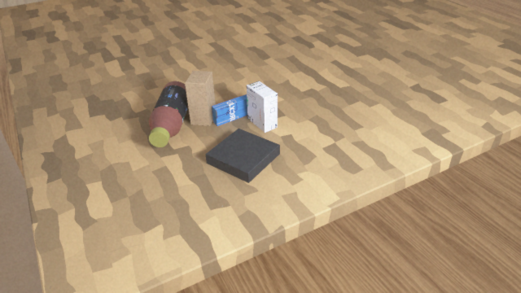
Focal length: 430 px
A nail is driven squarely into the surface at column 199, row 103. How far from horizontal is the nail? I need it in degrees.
0 deg
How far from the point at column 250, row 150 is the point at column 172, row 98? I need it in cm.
17.3cm
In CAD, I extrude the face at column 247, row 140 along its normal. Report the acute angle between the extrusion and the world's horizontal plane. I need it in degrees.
90 deg
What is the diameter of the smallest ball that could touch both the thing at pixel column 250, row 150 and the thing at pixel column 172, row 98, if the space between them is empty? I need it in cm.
6.8cm
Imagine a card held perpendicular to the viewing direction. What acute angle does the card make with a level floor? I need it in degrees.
53 deg
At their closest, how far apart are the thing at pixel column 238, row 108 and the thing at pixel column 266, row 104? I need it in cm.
1.0cm
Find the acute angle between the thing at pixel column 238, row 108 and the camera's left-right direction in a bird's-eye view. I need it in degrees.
33 deg
